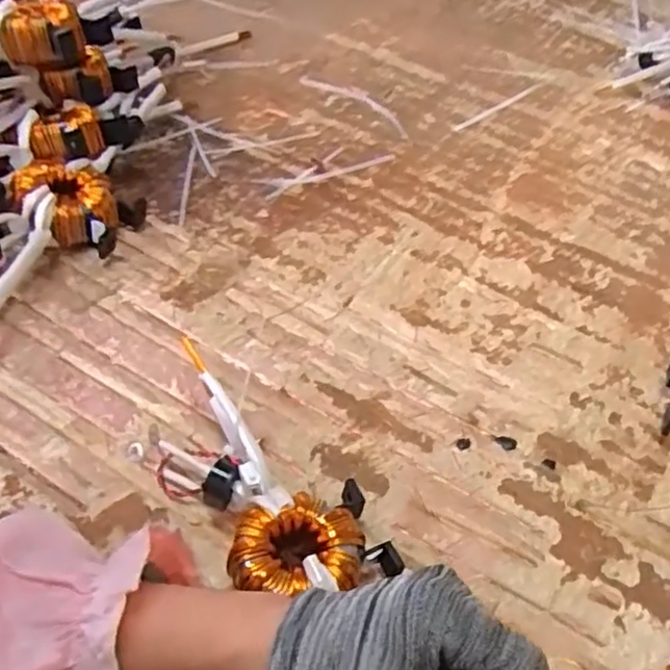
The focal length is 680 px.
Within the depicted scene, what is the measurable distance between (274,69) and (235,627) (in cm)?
62.1

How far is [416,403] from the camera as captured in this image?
0.47m

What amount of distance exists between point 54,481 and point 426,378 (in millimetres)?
252

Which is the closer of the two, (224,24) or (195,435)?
(195,435)

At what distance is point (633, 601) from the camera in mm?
371

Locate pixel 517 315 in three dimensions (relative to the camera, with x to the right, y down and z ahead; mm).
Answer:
(146, -12, 530)

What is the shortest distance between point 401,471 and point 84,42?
0.44m

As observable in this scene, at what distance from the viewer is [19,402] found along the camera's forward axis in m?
0.45

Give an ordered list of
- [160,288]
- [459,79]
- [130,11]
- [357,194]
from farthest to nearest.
[459,79] > [130,11] > [357,194] > [160,288]

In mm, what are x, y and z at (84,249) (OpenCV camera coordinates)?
(-189, -61, 550)

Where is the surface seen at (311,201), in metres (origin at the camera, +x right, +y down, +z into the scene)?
(-0.017, -0.111, 0.613)

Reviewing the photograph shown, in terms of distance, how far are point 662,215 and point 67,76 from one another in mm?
531

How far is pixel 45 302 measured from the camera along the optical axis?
51.4 cm

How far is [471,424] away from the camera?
17.95 inches

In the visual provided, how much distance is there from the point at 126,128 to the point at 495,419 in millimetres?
397

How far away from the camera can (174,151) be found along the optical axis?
0.65m

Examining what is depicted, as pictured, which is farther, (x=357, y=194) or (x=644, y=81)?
(x=644, y=81)

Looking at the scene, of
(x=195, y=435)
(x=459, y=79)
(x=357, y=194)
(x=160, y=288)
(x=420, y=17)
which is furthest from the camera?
(x=420, y=17)

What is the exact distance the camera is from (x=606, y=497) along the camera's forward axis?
0.42 meters

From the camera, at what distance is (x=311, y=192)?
622 millimetres

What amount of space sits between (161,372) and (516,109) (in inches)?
18.94

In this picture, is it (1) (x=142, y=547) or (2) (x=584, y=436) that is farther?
(2) (x=584, y=436)

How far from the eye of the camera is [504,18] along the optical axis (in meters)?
0.87
